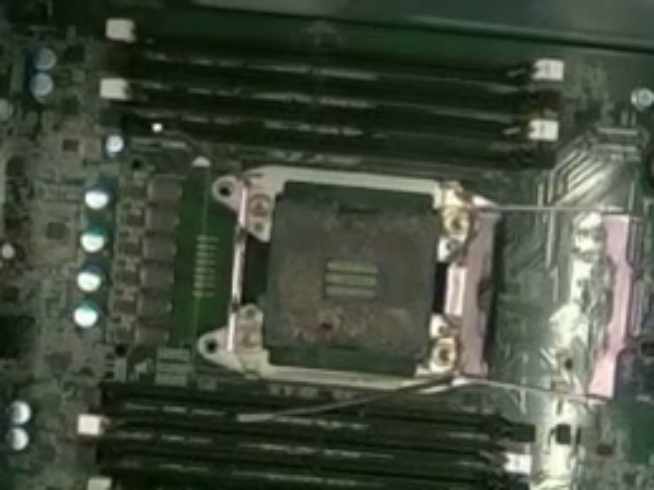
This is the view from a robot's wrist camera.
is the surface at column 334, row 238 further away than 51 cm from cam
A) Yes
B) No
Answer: B)
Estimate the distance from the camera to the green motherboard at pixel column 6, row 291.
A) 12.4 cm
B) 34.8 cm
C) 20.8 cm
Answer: B)
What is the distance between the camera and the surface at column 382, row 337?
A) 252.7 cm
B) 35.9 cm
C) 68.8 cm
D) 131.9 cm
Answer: B)
